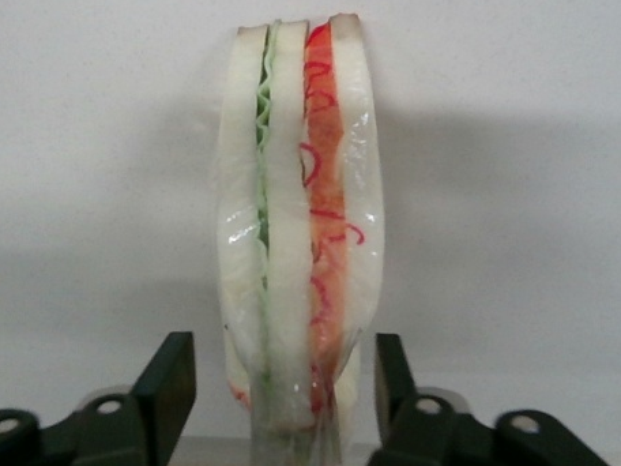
gripper aim correction toward the cream tray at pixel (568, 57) (m; count right and down as positive) = 0.107, -0.095
TCP approach offset of the cream tray (m) = 0.059
tool tip to the sandwich (m) = 0.045
